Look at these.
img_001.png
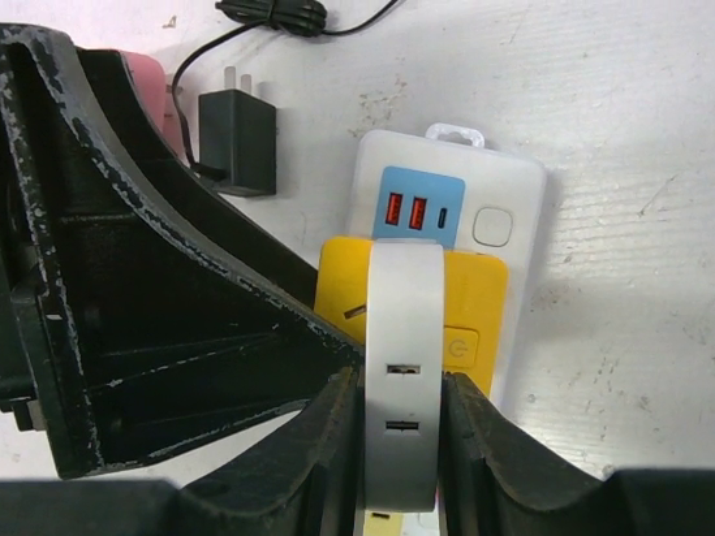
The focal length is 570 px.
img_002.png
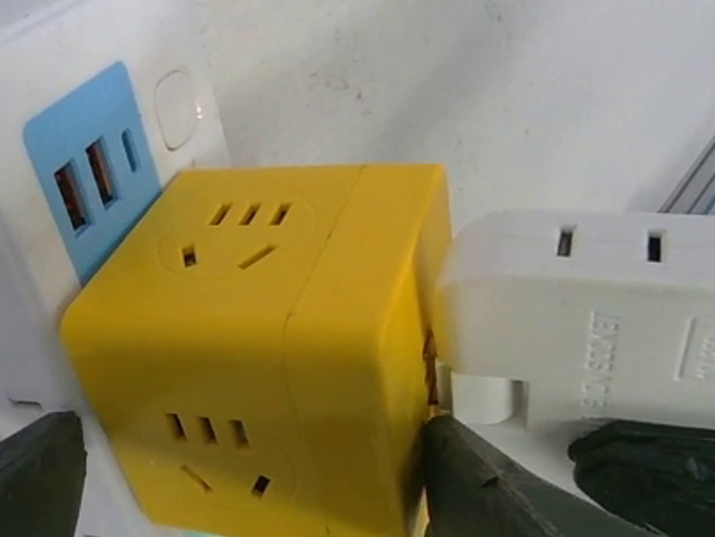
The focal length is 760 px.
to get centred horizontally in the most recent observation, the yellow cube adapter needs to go right.
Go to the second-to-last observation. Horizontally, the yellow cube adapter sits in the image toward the right.
